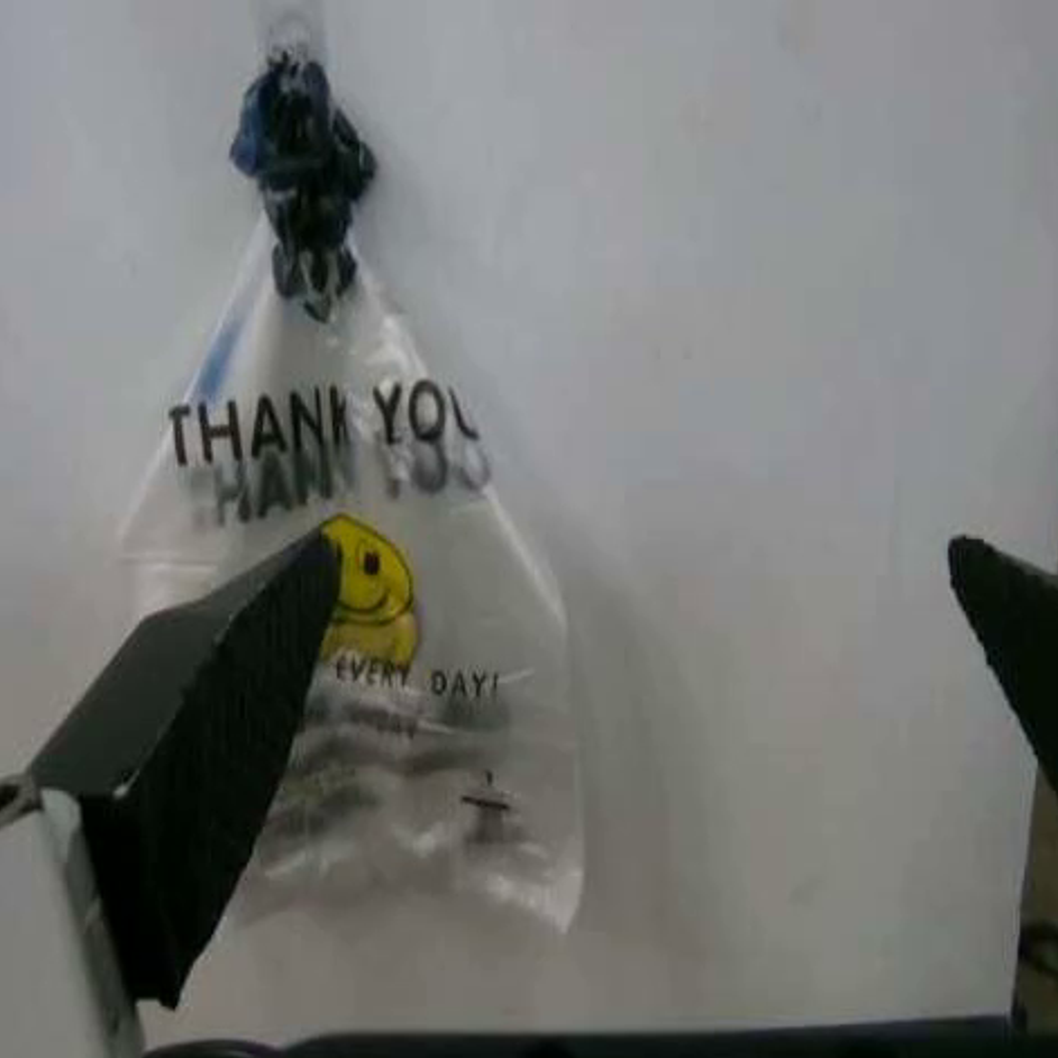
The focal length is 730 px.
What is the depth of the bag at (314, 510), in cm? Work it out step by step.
Real size ≈ 25.4 cm
Edge pixels: (133, 570), (490, 453)
Apparent size = √((490 − 133)² + (570 − 453)²) = 376 px
Distance from the camera = focal length × real size ÷ apparent size = 730 × 25.4 ÷ 376 = 49.3 cm
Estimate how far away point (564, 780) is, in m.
0.50
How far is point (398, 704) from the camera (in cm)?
51.9
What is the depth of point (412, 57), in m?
0.45
